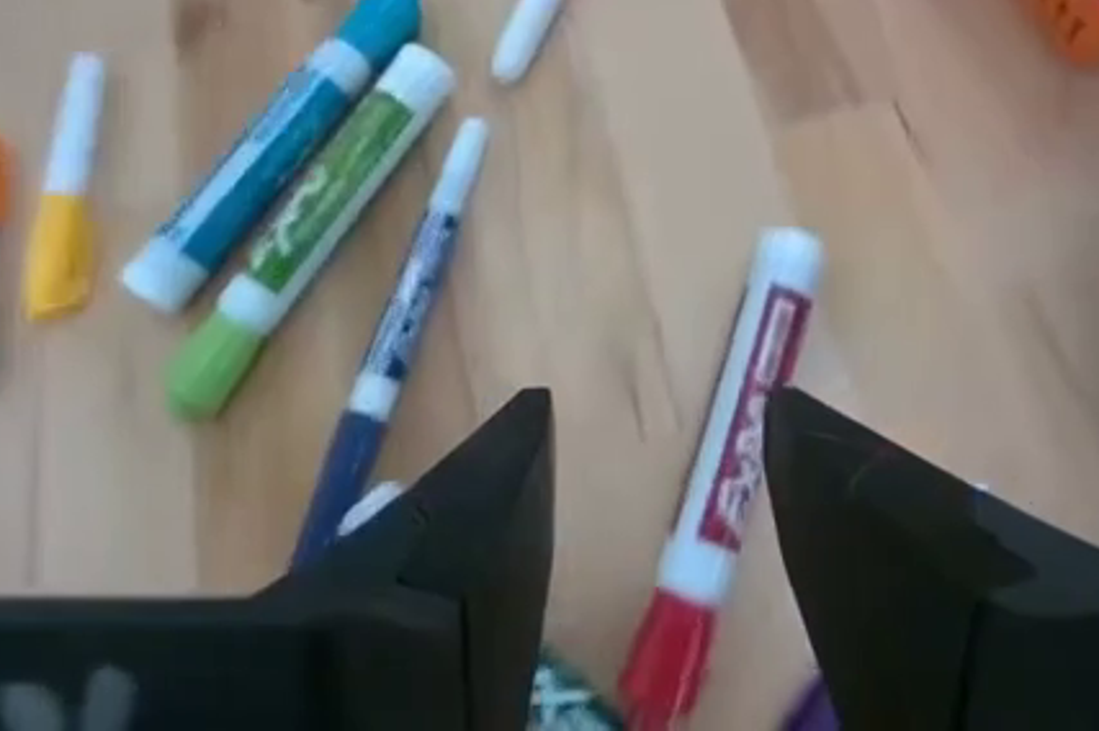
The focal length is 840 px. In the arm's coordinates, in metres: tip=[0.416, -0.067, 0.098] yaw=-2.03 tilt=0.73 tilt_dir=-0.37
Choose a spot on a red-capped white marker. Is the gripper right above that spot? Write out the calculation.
Red-capped white marker: pixel (724, 472)
Where the gripper would land: (652, 497)
Offset right in the picture ≈ 0.017 m
Offset up in the picture ≈ 0.005 m
Picture right, in the arm's axes = (cos(yaw), sin(yaw)) = (cos(-2.03), sin(-2.03)) = (-0.443, -0.896)
Picture up, in the arm's axes = (-sin(yaw), cos(yaw)) = (0.896, -0.443)
Move = offset right × picture right + offset up × picture up = 0.017 × (-0.443, -0.896) + 0.005 × (0.896, -0.443) = (-0.003, -0.017) m
Target = tip + move = (0.416, -0.067) + (-0.003, -0.017) = (0.413, -0.084) m
Length of the move = √((-0.003)² + (-0.017)²) = 0.017 m
Lined up (within 0.02 m)? 0.017 < 0.02, so yes
